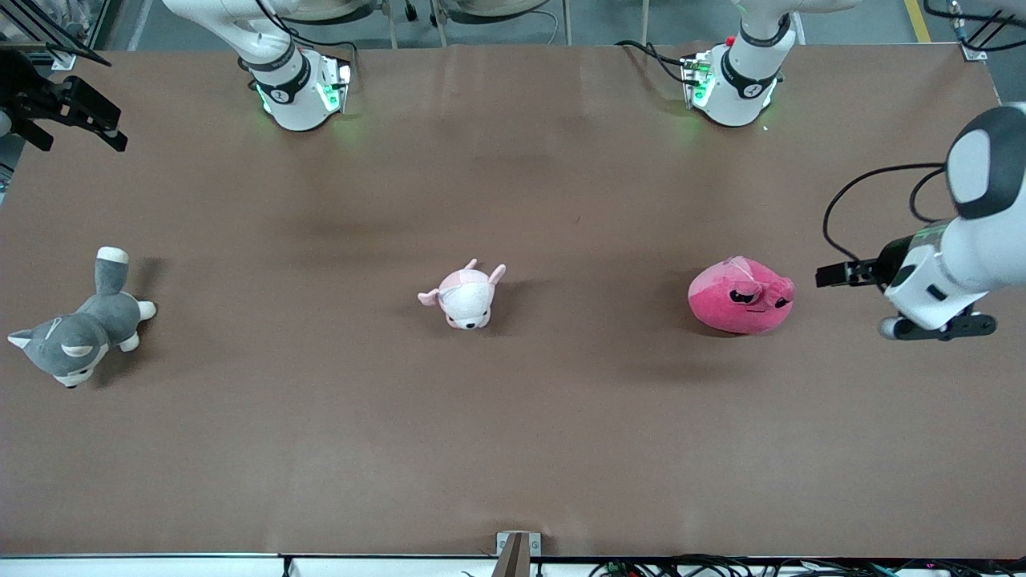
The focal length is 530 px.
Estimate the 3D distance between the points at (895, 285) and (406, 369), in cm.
83.0
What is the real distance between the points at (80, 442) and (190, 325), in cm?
29.0
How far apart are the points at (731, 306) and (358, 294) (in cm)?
75.6
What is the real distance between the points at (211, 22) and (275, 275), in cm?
50.3
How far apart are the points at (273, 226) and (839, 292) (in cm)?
125.1
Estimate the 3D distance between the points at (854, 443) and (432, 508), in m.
0.813
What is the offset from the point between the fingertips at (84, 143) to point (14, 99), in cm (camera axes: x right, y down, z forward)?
2.4, -1.1, -11.8
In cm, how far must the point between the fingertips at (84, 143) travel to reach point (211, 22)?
47.5
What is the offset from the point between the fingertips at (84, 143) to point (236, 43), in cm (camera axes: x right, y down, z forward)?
-2.1, -30.8, 40.0
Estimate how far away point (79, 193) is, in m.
1.237
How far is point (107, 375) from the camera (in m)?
1.085
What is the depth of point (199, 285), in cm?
115.1
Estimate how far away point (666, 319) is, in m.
1.108
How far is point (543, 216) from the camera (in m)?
1.203
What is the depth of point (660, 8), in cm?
246.9
